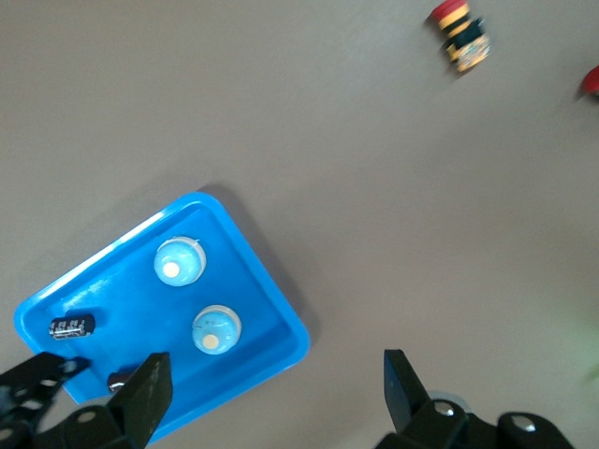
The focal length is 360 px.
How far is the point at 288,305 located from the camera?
0.462m

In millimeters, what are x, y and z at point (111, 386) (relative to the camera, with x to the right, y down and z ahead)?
(-251, 212, 474)

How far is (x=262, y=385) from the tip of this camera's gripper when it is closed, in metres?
0.399

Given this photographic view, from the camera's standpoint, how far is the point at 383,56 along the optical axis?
431mm

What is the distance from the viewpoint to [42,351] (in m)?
0.477

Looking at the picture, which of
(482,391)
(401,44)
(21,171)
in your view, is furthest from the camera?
(482,391)

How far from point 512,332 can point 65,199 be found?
630 millimetres

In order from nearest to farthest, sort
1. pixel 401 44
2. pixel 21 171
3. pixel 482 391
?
pixel 401 44, pixel 21 171, pixel 482 391

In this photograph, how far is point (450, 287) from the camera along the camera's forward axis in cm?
48.7

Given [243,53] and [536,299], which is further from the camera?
[536,299]

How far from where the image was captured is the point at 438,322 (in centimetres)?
49.8

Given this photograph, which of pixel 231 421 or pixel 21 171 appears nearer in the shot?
pixel 21 171

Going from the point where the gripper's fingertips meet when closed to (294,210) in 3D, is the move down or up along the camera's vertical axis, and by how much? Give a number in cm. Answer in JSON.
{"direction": "up", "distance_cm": 7.9}

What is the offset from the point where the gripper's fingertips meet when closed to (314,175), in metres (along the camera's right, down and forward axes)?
(0.028, -0.124, 0.296)

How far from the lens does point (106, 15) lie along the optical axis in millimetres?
427

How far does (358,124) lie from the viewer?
447 millimetres

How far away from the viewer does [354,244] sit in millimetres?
477

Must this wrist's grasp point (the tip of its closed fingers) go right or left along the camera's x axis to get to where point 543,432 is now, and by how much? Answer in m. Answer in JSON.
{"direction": "right", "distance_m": 0.072}

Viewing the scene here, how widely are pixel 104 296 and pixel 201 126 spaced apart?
269mm

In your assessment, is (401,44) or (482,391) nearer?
(401,44)

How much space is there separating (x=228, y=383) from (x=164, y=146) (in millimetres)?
328

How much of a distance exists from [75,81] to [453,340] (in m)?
0.599

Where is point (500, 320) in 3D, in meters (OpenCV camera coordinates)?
(0.274, 0.130, 0.495)

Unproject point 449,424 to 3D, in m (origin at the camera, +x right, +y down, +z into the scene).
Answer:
(0.040, 0.054, 0.097)

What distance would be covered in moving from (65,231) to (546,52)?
64.4 centimetres

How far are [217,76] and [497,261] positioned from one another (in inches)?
16.97

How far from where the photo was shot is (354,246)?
477 millimetres
